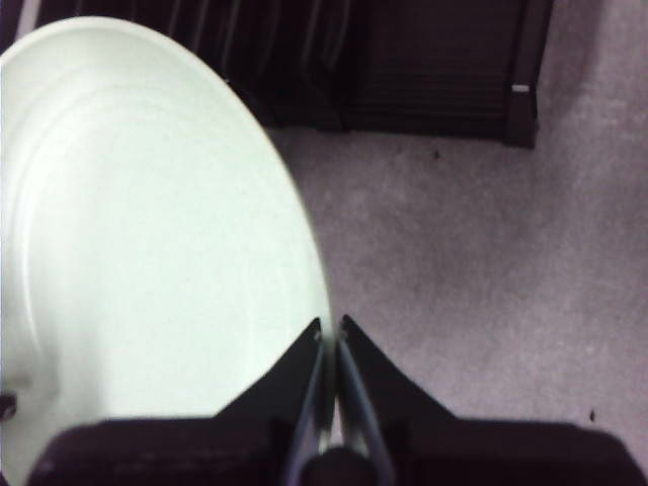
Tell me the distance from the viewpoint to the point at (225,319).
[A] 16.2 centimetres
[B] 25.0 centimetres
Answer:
[A]
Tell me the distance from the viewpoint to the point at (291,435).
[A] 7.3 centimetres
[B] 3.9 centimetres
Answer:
[A]
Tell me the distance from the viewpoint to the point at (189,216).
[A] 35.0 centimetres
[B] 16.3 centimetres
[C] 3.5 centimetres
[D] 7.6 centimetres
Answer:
[B]
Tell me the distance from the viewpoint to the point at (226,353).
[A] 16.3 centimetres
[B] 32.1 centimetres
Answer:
[A]
